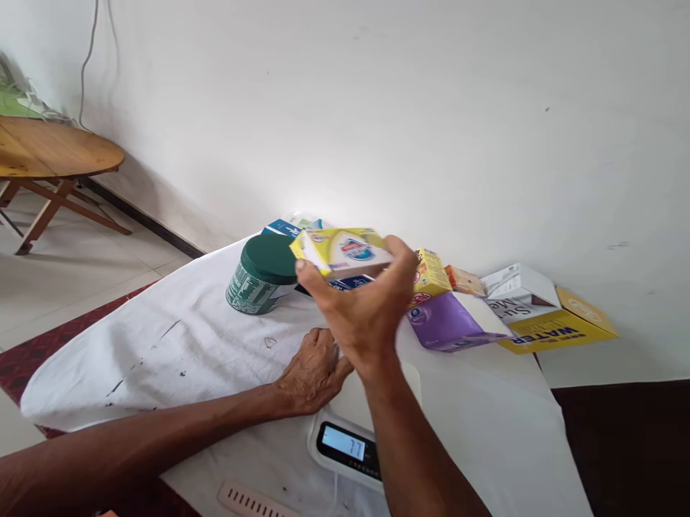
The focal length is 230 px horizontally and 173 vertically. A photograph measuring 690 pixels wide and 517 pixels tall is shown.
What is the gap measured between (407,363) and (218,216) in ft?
2.88

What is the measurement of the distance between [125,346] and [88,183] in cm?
173.2

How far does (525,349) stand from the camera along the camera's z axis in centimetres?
65.0

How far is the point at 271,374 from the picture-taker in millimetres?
305

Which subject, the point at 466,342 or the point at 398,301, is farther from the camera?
the point at 466,342

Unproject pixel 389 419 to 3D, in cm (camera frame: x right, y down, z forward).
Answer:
(3.2, 17.0, 20.6)

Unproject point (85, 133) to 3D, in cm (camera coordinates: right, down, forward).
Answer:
(-115.1, -76.1, 74.3)

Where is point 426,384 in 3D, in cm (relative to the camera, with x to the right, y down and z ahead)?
(12.0, 26.3, 42.2)

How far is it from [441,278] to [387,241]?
301 mm

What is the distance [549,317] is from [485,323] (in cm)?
19.4

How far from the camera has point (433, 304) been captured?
522mm

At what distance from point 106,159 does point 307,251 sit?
112.3 cm

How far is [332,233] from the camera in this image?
9.32 inches

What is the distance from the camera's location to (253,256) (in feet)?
0.87

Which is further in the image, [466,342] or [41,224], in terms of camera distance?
[41,224]

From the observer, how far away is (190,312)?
0.30 meters

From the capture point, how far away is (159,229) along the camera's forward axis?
107.9 centimetres

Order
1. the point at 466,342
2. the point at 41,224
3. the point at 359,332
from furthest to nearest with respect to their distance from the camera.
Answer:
the point at 41,224
the point at 466,342
the point at 359,332

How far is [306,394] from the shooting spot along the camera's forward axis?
25.7 cm

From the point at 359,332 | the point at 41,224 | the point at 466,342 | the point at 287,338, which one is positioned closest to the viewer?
the point at 359,332

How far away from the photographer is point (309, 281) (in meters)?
0.20

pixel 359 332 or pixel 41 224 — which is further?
pixel 41 224

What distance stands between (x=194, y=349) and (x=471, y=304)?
0.46m
